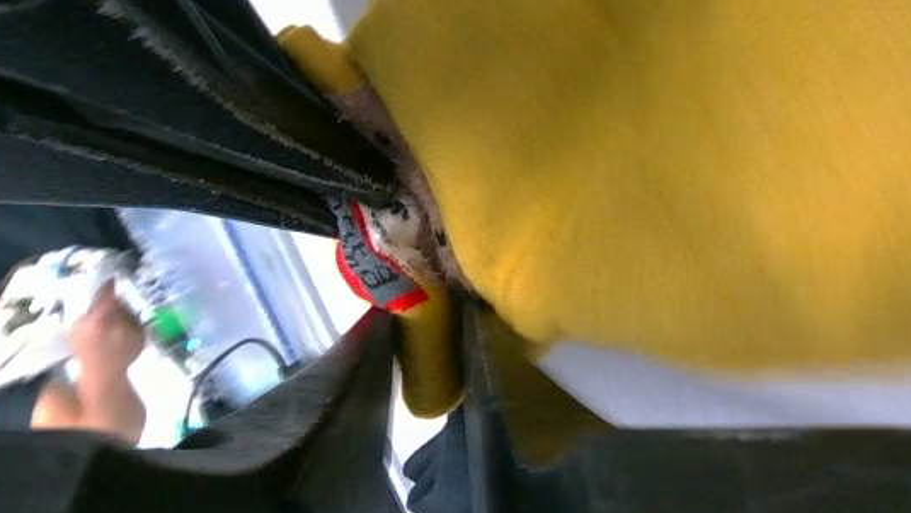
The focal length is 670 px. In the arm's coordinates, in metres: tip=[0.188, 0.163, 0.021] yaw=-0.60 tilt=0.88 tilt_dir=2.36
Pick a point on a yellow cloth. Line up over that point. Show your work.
Yellow cloth: at (673, 57)
Going straight down, the gripper lands at: (473, 285)
Gap right in the picture ≈ 0.037 m
Gap up in the picture ≈ 0.073 m
Picture right, in the arm's axes = (cos(yaw), sin(yaw)) = (cos(-0.60), sin(-0.60)) = (0.825, -0.565)
Picture up, in the arm's axes = (-sin(yaw), cos(yaw)) = (0.565, 0.825)
Move = gap right × picture right + gap up × picture up = 0.037 × (0.825, -0.565) + 0.073 × (0.565, 0.825) = (0.072, 0.039) m
Goal = tip + move = (0.188, 0.163) + (0.072, 0.039) = (0.260, 0.202) m
Distance to move = √(0.072² + 0.039²) = 0.082 m
Lined up before the move (within 0.02 m)? 0.082 ≥ 0.02, so no
